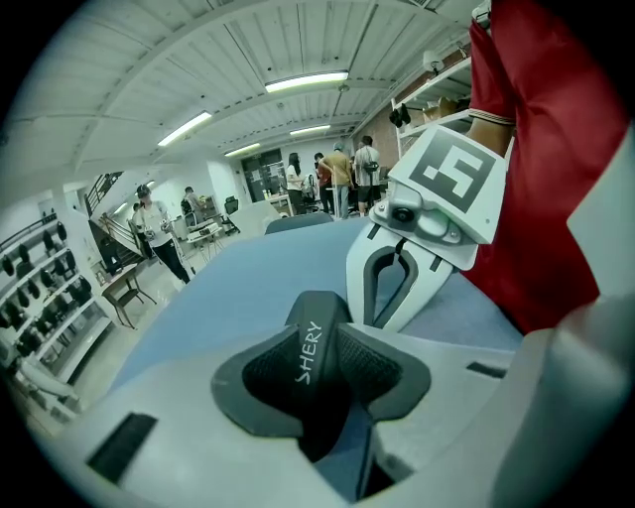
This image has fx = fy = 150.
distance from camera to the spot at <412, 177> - 9.9cm.
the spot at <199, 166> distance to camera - 342.6cm.
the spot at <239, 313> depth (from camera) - 23.6cm.
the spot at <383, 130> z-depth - 303.4cm.
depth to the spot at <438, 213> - 10.1cm.
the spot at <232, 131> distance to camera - 311.0cm.
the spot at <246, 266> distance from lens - 38.0cm.
